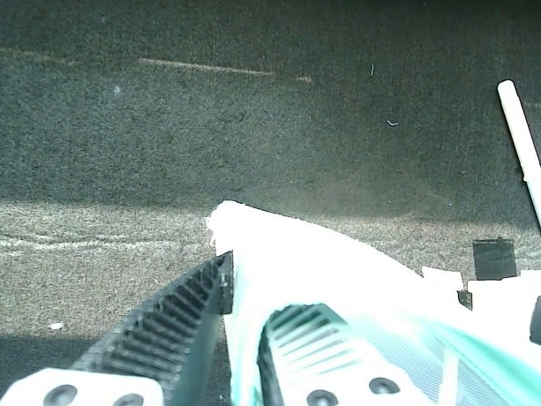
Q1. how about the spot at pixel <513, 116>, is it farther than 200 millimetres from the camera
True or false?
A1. True

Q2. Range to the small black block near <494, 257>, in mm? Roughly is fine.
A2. 260

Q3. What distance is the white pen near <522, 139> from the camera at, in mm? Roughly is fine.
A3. 245

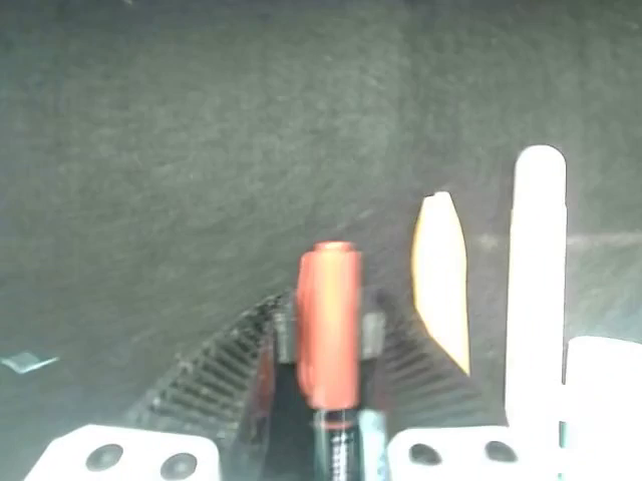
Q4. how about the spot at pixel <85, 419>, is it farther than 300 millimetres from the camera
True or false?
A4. False

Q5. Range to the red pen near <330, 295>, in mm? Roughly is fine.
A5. 108

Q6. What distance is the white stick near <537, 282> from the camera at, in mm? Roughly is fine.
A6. 118

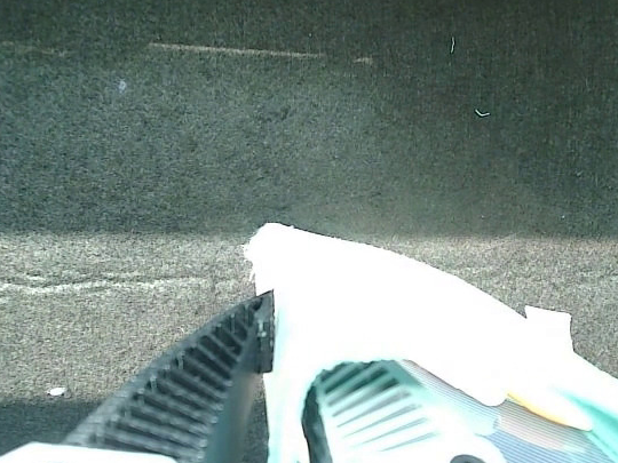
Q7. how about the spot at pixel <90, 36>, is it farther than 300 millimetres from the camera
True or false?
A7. False

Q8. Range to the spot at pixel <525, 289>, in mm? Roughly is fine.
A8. 242

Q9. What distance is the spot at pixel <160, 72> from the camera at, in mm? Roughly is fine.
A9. 204

